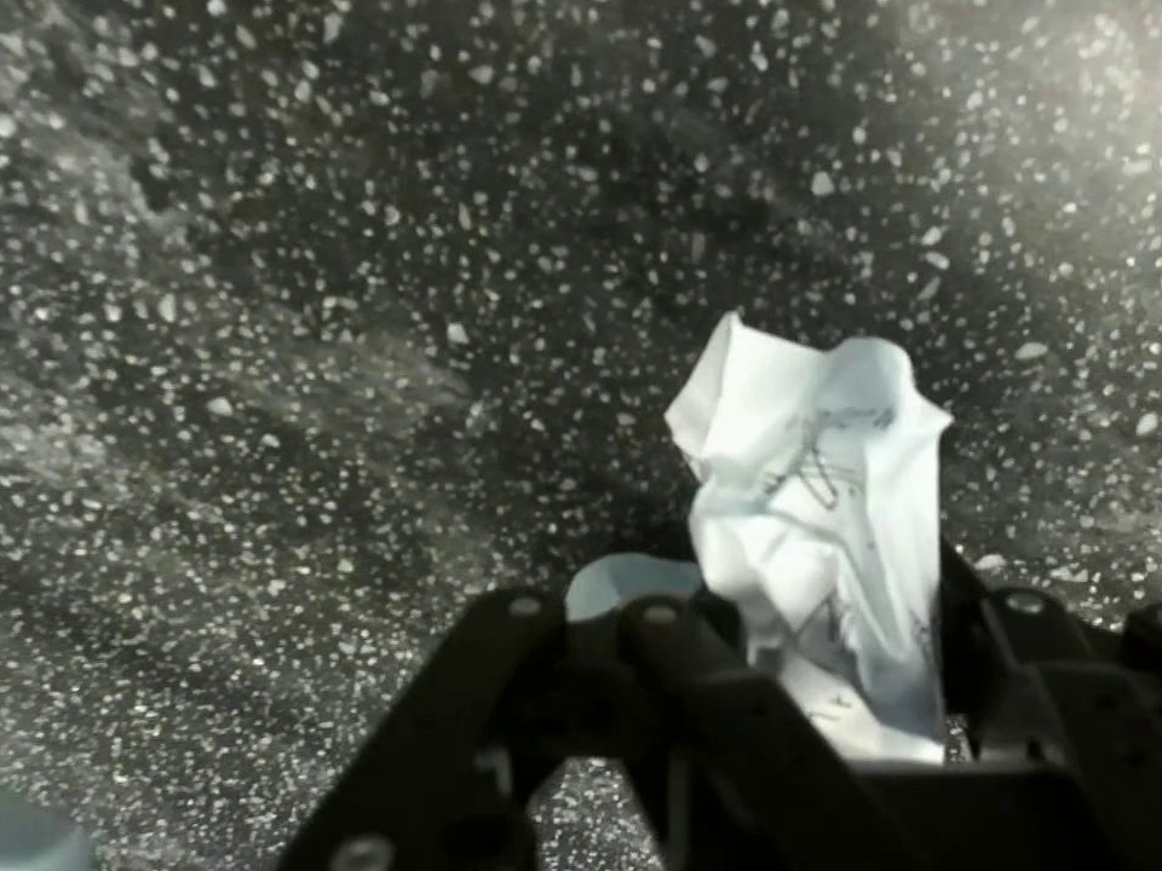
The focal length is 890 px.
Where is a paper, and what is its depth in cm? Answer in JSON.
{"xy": [784, 506], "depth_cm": 14.0}
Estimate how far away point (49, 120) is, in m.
0.141
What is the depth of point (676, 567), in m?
0.179
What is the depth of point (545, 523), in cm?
18.0
